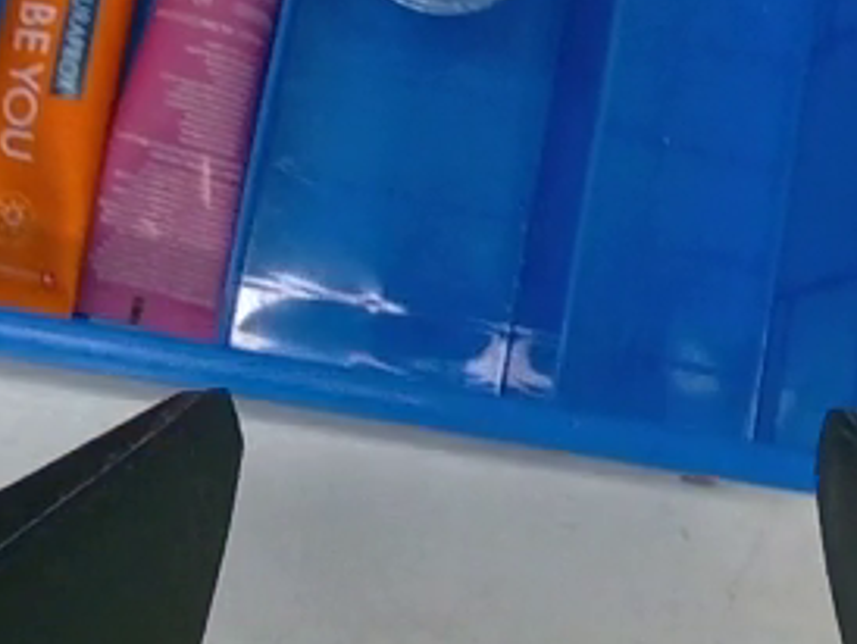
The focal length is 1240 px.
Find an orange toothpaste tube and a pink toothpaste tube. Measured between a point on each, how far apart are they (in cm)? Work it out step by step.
Orange toothpaste tube: pixel (17, 211), depth: about 31.2 cm
Pink toothpaste tube: pixel (176, 157), depth: about 32.4 cm
Difference across the image: about 4.0 cm
Depth difference = 32.4 - 31.2 = 1.2 cm
Distance = sqrt(difference across the image^2 + depth difference^2) = sqrt(4.0^2 + 1.2^2) = 4.2 cm
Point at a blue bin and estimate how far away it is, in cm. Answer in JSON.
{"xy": [620, 214], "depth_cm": 38.0}
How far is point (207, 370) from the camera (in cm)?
26.5
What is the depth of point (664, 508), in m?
0.379
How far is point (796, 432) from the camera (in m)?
0.354
